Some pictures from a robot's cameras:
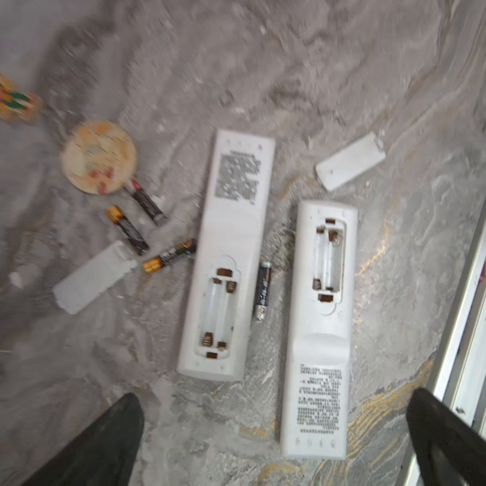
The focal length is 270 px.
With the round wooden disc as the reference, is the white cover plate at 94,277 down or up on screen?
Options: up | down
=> down
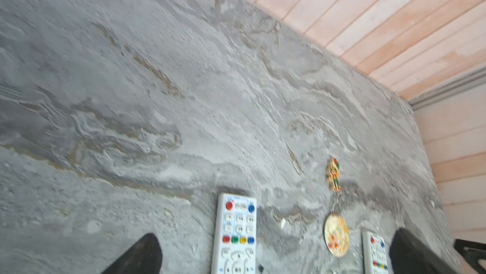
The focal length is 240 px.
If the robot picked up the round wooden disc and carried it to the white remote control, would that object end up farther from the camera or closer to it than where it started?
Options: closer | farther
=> closer
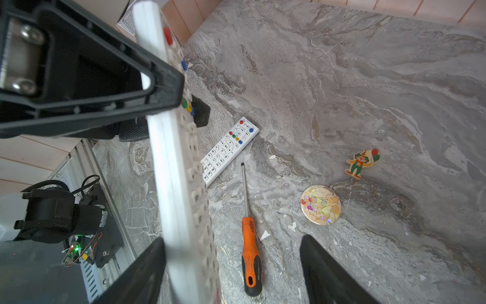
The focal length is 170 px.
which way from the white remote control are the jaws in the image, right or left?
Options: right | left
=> left
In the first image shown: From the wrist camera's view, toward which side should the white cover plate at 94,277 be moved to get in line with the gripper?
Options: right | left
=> right
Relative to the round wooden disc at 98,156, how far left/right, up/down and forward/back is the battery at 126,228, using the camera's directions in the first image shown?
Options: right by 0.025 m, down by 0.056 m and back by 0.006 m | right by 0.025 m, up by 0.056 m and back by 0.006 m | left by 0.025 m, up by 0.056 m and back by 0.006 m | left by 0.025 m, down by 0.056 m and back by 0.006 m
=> right by 0.025 m, down by 0.056 m and back by 0.006 m
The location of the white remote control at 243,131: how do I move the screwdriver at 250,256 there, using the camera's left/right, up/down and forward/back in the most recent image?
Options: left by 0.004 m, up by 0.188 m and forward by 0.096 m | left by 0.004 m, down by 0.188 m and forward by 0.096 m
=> left by 0.004 m, up by 0.188 m and forward by 0.096 m
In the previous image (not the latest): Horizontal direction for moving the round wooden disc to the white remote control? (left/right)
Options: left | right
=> left
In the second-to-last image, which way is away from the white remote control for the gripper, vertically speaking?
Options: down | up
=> up
